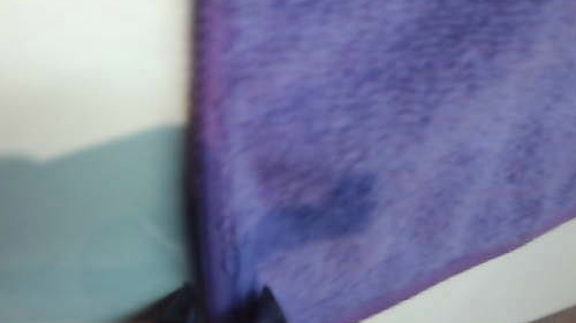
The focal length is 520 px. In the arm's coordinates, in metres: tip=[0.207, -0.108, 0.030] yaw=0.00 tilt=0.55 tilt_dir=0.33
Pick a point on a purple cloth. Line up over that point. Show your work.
Purple cloth: at (417, 72)
Going straight down, the gripper lands at: (213, 288)
Error right in the picture: about 0.045 m
Error up in the picture: about 0.038 m
Picture right, in the arm's axes = (cos(yaw), sin(yaw)) = (cos(0.00), sin(0.00)) = (1.000, 0.000)
Picture up, in the arm's axes = (-sin(yaw), cos(yaw)) = (0.000, 1.000)
Move = error right * picture right + error up * picture up = 0.045 * (1.000, 0.000) + 0.038 * (0.000, 1.000) = (0.045, 0.038) m
Target = tip + move = (0.207, -0.108) + (0.045, 0.038) = (0.252, -0.070) m
Distance to move = sqrt(0.045^2 + 0.038^2) = 0.059 m
Lined up already (within 0.02 m)? 0.059 >= 0.02, so no
